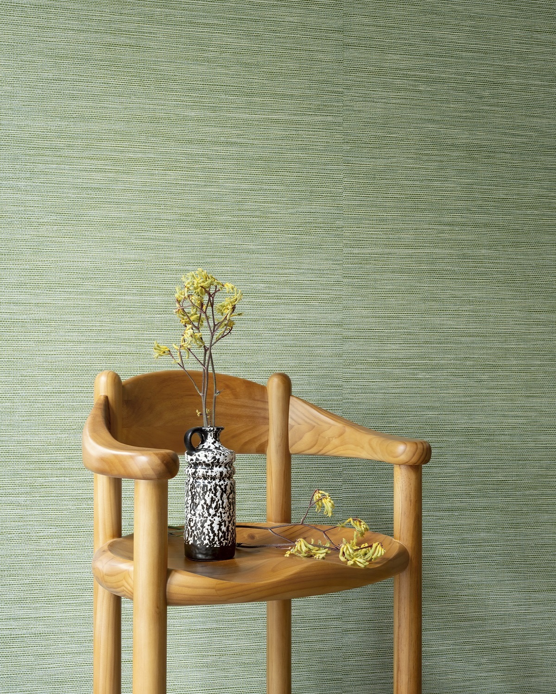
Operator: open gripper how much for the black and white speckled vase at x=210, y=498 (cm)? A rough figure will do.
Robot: Close to 8 centimeters.
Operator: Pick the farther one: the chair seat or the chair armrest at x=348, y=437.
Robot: The chair armrest sits farther back.
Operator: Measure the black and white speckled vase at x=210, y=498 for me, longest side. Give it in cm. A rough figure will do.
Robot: Probably 21 centimeters.
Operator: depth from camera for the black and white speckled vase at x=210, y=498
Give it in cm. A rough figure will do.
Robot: 158 centimeters or so.
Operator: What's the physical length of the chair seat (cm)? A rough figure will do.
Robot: It comes to about 46 centimeters.
